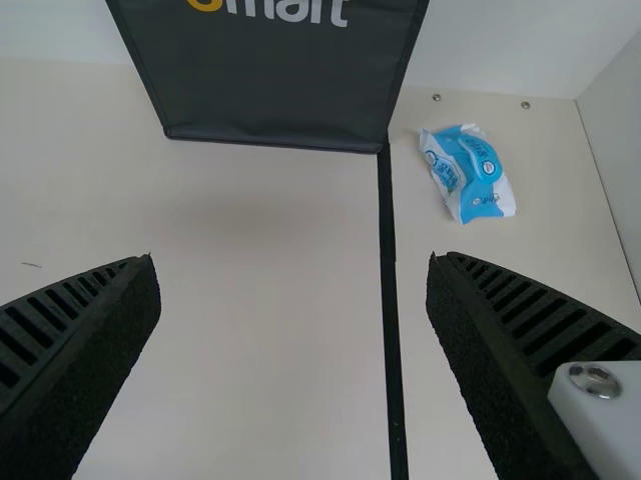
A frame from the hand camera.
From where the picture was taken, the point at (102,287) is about 9.6 cm away.
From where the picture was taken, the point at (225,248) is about 46.1 cm away.
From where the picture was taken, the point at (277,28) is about 37.6 cm away.
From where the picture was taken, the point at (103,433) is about 37.1 cm away.
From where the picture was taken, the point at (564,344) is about 7.2 cm away.
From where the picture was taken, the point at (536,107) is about 60.0 cm away.
